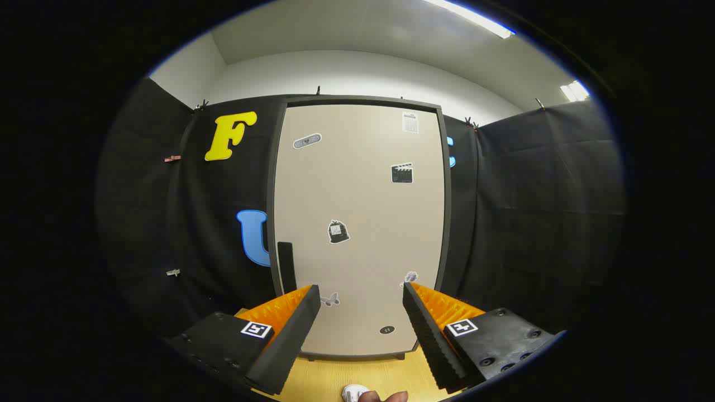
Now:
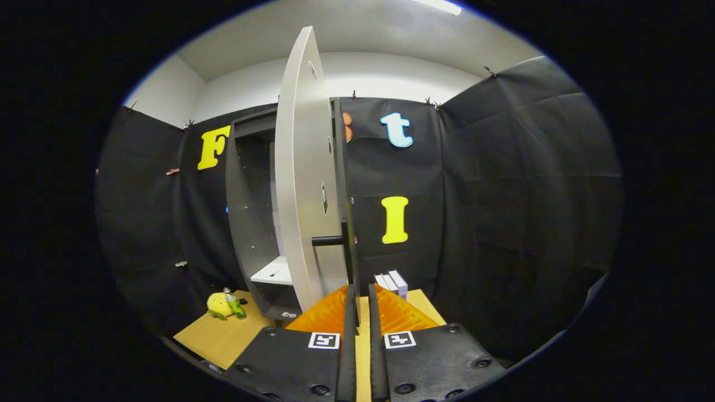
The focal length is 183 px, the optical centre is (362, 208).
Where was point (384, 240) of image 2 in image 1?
hidden
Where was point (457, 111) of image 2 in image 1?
[497, 136]
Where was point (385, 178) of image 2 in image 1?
hidden
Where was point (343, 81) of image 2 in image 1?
[389, 87]
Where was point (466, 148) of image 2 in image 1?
[504, 175]
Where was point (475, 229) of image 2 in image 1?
[502, 254]
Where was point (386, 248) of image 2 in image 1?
hidden
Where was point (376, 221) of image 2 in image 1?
hidden
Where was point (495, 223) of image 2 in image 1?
[523, 250]
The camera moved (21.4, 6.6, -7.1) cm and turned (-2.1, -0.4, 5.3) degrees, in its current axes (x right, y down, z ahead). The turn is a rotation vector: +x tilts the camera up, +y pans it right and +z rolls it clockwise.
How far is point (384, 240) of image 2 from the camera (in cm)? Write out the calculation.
Match in image 1: hidden, so can't triangulate
Estimated depth ≈ 106.0 cm
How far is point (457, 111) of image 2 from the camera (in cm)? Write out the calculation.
Match in image 1: (497, 136)
Lens distortion: too large to triangulate
Estimated depth ≈ 84.9 cm
